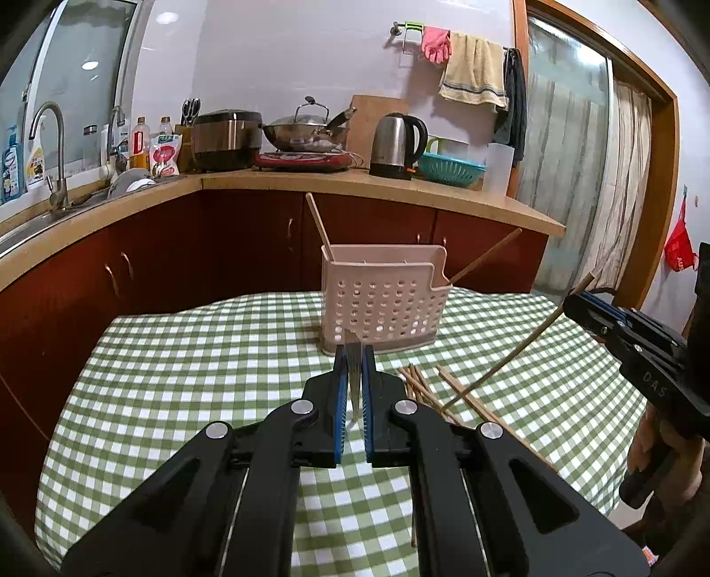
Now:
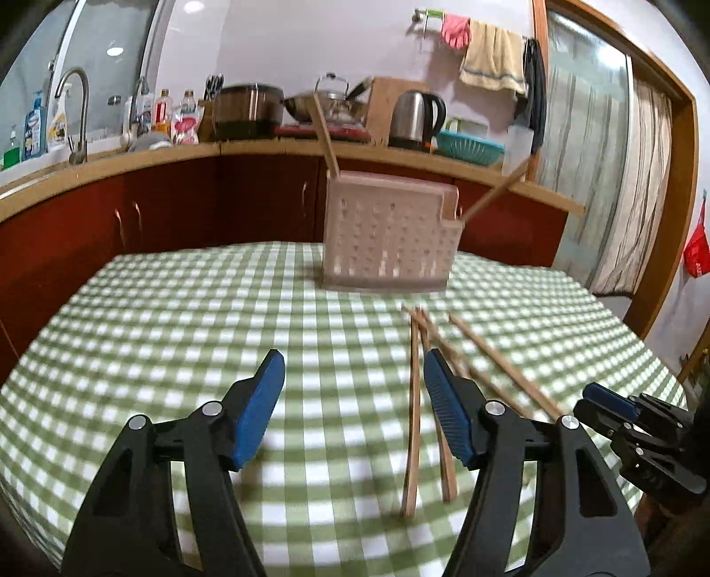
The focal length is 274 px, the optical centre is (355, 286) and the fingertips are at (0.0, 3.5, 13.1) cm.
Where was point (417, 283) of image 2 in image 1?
[409, 340]
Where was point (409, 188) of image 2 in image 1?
[402, 263]
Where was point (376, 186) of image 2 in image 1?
[370, 266]
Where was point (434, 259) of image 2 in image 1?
[424, 320]
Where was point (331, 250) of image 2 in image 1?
[331, 321]
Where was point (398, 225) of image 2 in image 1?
[392, 296]
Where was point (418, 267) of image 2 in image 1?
[410, 329]
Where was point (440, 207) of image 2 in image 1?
[430, 276]
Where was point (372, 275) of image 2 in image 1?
[369, 341]
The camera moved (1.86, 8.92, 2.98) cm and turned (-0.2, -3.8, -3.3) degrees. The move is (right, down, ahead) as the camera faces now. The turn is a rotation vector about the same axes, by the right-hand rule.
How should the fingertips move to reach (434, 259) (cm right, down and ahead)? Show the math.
Match in image 1: (424, 320)
Lens distortion: small
Corrected for the turn = (424, 320) rotated by (0.2, 3.8, 3.3) degrees = (442, 324)
Parallax in y = 324 - 259 = 65 px
Pixels from centre = 324 - 286 = 38 px
Depth = (focal length * move down - pixels from centre * move ahead) / parallax = (274 * 8.92 - 38 * 2.98) / 65 = (2444.08 - 113.24) / 65 = 2330.84 / 65 = 35.9 cm
Right of the camera ≈ 10.6 cm
Down from the camera ≈ -3.6 cm
From the fingertips = (right, down, depth) - fingertips = (10.6, -3.6, 35.9) - (0.0, 3.5, 13.1) = (10.6, -7.1, 22.8) cm
Between the fingers? no
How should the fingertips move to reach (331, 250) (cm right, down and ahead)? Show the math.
Match in image 1: (331, 321)
Lens distortion: small
Corrected for the turn = (331, 321) rotated by (0.2, 3.8, 3.3) degrees = (347, 319)
Parallax in y = 319 - 250 = 69 px
Pixels from centre = 319 - 286 = 33 px
Depth = (focal length * move down - pixels from centre * move ahead) / parallax = (274 * 8.92 - 33 * 2.98) / 69 = (2444.08 - 98.34) / 69 = 2345.74 / 69 = 34.0 cm
Right of the camera = (x - centre x) * depth / focal length = (331 - 355) * 34.0 / 274 = -3.0 cm
Down from the camera = (y - centre y) * depth / focal length = (250 - 286) * 34.0 / 274 = -4.5 cm
From the fingertips = (right, down, depth) - fingertips = (-3.0, -4.5, 34.0) - (0.0, 3.5, 13.1) = (-3.0, -8.0, 20.9) cm
Between the fingers? no
